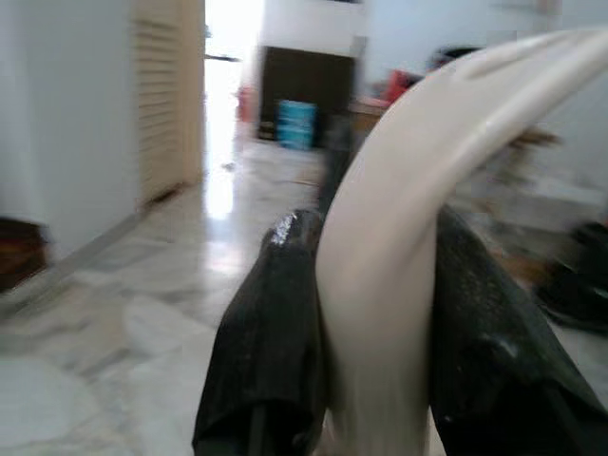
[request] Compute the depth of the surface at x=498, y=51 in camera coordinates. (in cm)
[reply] 7.1 cm
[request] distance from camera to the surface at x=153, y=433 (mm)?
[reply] 854 mm
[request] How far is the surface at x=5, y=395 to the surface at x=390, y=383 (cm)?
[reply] 115.0 cm
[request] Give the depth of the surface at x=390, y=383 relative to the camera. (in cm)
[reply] 6.4 cm
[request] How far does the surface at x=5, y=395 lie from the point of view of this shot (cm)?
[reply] 89.0 cm
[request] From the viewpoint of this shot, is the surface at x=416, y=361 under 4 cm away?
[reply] no
